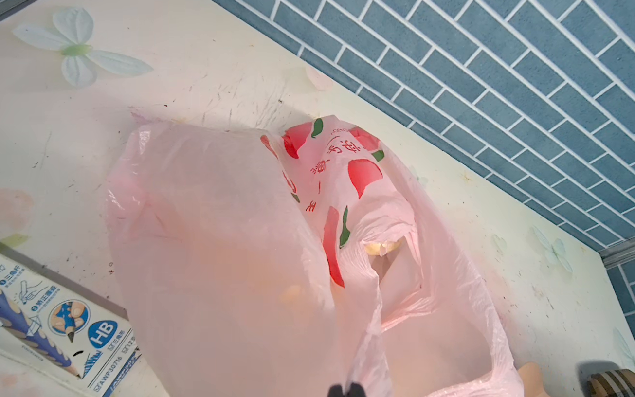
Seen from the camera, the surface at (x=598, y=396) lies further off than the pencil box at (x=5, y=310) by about 22.5 cm.
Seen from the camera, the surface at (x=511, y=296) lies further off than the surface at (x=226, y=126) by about 9.1 cm.
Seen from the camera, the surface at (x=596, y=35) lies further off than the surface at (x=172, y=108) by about 6.5 cm.
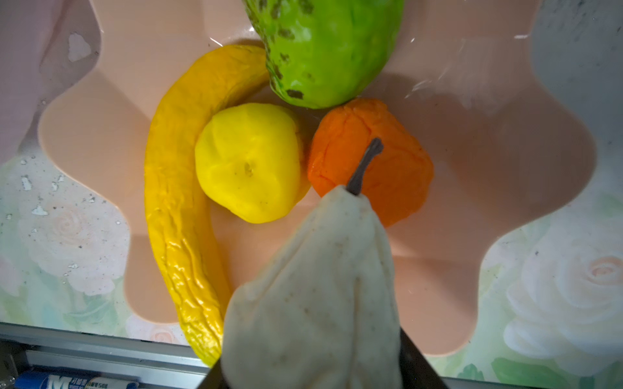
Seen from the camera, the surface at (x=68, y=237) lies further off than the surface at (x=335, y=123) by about 9.9 cm.
